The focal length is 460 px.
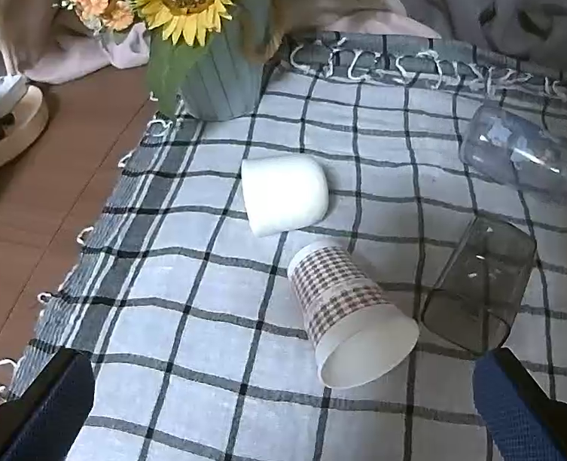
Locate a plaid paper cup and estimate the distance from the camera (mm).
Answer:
(353, 316), 285 mm

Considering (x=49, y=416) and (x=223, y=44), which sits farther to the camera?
(x=223, y=44)

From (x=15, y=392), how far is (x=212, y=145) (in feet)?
1.079

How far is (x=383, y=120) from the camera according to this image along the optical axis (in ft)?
1.721

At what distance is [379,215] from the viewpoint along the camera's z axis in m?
0.429

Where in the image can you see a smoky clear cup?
[481, 286]

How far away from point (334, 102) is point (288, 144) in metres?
0.097

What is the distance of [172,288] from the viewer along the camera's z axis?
0.384 metres

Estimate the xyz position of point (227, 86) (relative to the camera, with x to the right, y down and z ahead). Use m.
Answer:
(-0.064, -0.162, 0.502)

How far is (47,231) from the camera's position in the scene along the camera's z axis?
0.443 metres

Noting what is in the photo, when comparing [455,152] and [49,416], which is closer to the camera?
[49,416]

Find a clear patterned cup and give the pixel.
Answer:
[522,154]

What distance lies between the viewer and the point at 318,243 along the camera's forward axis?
347 mm

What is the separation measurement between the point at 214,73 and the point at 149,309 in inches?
10.34

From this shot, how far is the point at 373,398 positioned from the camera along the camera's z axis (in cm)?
31.3

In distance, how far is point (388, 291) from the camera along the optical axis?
1.219ft

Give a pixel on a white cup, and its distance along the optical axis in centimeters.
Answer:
(285,196), 38.8 centimeters

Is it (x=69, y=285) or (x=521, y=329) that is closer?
(x=521, y=329)

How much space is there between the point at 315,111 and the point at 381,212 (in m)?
0.176

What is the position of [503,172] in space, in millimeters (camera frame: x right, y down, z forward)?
(221, -57, 426)

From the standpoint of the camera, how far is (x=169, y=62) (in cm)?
39.4

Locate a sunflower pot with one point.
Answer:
(221,71)
